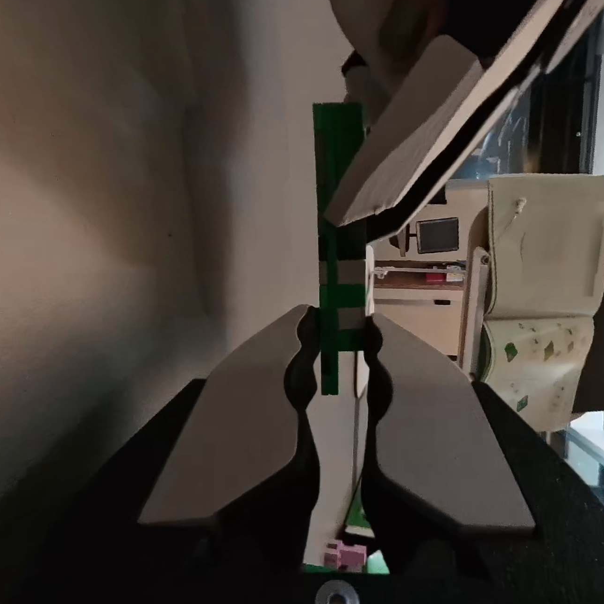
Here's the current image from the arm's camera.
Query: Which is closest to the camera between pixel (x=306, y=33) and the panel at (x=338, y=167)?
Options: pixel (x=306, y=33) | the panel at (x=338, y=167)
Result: the panel at (x=338, y=167)
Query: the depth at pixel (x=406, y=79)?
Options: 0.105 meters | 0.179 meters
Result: 0.105 meters
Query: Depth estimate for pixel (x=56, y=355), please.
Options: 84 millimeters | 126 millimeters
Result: 84 millimeters
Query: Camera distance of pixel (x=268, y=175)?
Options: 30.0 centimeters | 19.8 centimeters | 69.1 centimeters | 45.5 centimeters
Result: 19.8 centimeters
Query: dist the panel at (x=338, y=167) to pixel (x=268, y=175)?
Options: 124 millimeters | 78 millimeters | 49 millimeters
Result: 78 millimeters
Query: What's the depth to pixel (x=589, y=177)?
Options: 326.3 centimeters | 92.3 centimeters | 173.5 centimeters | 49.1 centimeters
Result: 49.1 centimeters
